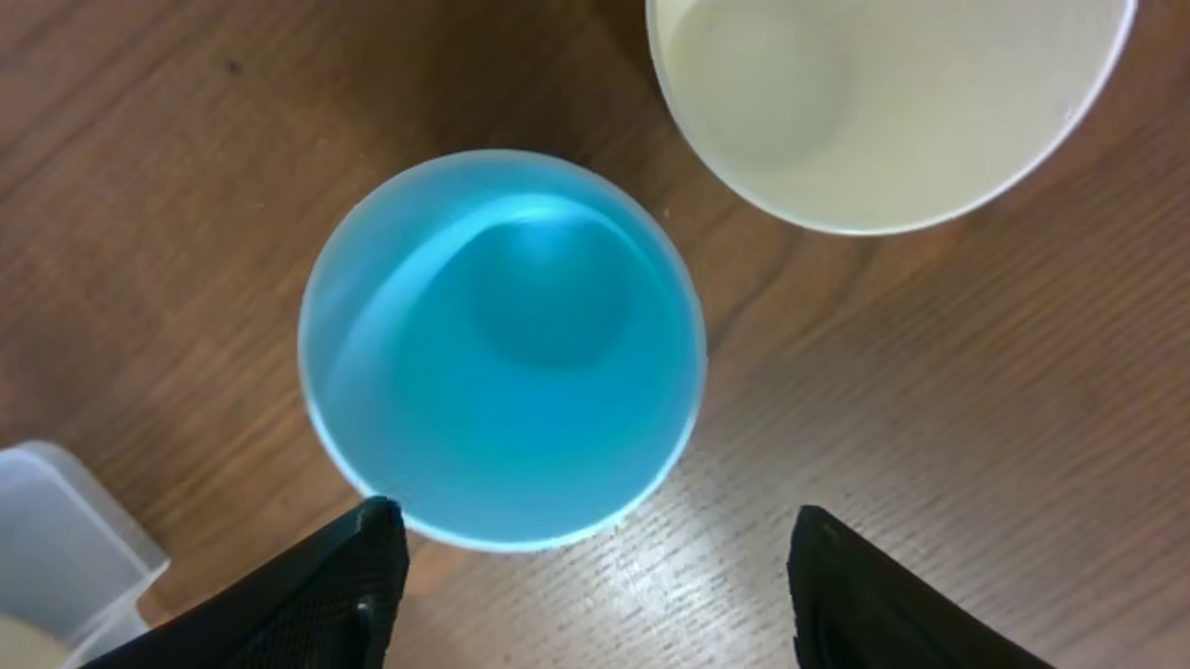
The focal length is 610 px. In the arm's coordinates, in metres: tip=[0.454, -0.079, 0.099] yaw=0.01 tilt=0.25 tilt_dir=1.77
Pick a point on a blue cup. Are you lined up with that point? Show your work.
Blue cup: at (502, 350)
Where the gripper would land: (597, 469)
Gap right in the image ≈ -0.033 m
Gap up in the image ≈ 0.011 m
Image right, in the arm's axes = (cos(yaw), sin(yaw)) = (cos(0.01), sin(0.01)) = (1.000, 0.010)
Image up, in the arm's axes = (-sin(yaw), cos(yaw)) = (-0.010, 1.000)
Move = gap right × image right + gap up × image up = -0.033 × (1.000, 0.010) + 0.011 × (-0.010, 1.000) = (-0.033, 0.011) m
Goal = tip + move = (0.454, -0.079) + (-0.033, 0.011) = (0.421, -0.068) m
Distance to move = √((-0.033)² + 0.011²) = 0.035 m
Lined up (within 0.02 m)? 0.035 ≥ 0.02, so no
